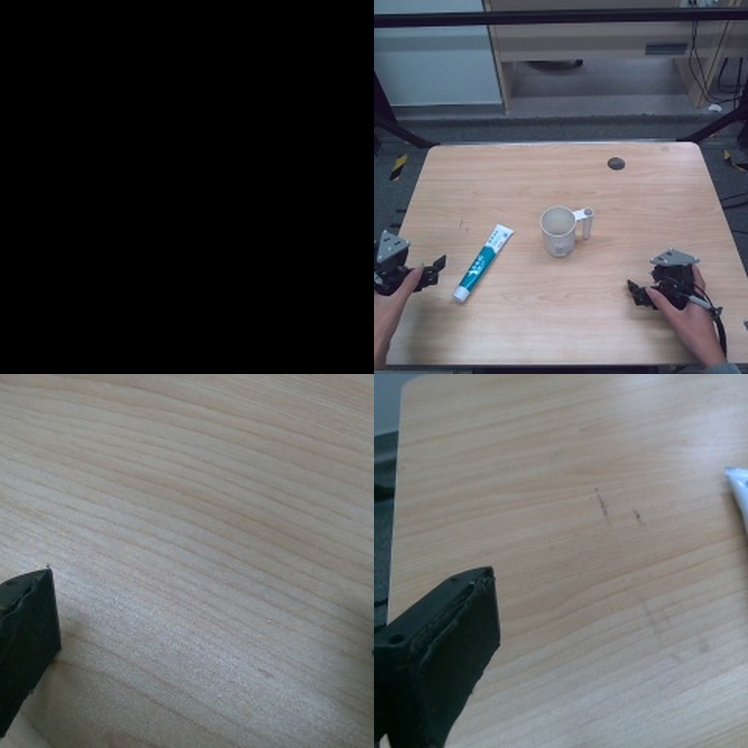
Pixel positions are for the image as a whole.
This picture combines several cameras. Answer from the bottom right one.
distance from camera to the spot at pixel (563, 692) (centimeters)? about 17.2 cm
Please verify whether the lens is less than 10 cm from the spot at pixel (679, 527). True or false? false
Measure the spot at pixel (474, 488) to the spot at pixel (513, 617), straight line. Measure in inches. about 4.9 in
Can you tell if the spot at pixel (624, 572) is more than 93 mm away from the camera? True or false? true
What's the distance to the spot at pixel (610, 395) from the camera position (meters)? about 0.336 m
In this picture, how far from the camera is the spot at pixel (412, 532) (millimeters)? about 260 mm
